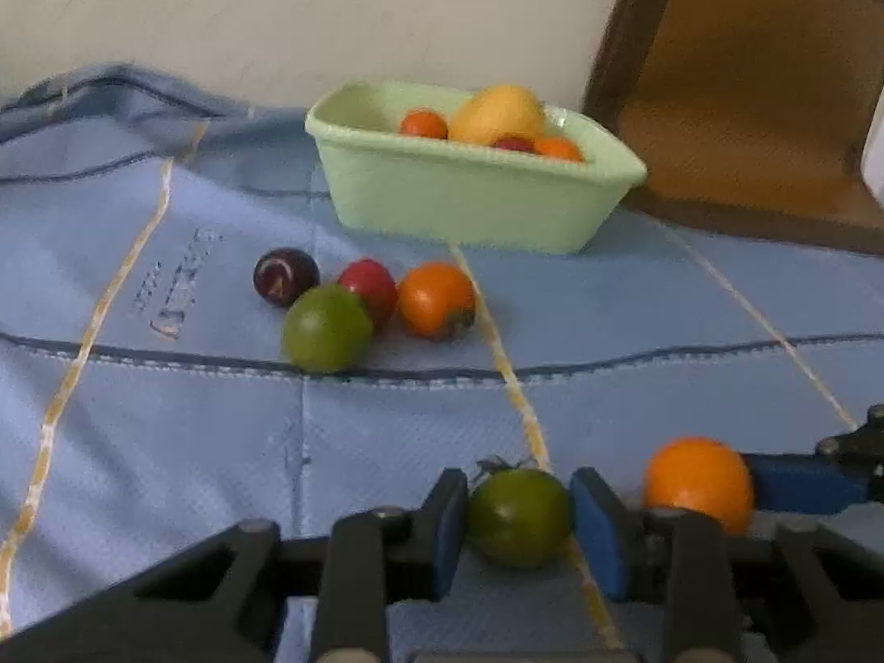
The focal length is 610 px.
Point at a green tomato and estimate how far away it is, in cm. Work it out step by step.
Location: (329, 324)
Endpoints: (295, 301), (355, 361)
Span in pixels = √((355 − 295)² + (361 − 301)²) = 85 px
True span ≈ 2.8 cm
Depth = focal length × true span / span in pixels = 610 × 2.8 / 85 = 20.1 cm
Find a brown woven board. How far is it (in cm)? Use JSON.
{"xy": [746, 49], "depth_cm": 47.1}
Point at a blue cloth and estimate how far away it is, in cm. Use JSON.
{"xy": [184, 430], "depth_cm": 16.2}
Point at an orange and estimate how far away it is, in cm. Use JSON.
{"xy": [697, 473], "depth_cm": 15.5}
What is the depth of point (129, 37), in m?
0.312
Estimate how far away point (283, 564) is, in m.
0.091
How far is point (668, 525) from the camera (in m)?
0.109
